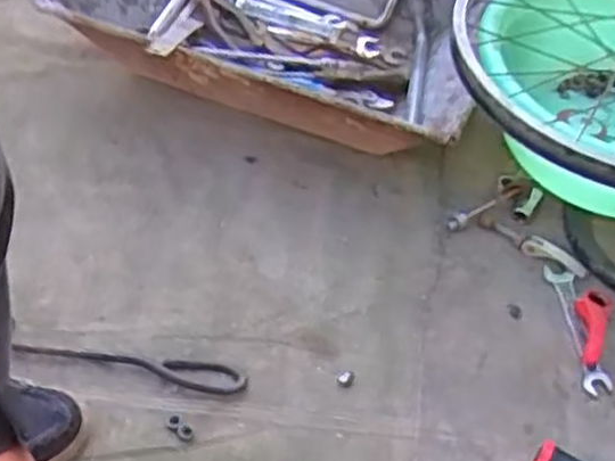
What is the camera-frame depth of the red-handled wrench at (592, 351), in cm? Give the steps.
Edge pixels: (587, 291), (598, 397)
True span parallel to the image plane: about 10.5 cm
Span in the image = sqrt((598 - 587)^2 + (397 - 291)^2) = 107 px
Focal length: about 840 px
Distance from the camera = focal length * true span / span in the image = 840 * 10.5 / 107 = 82.4 cm
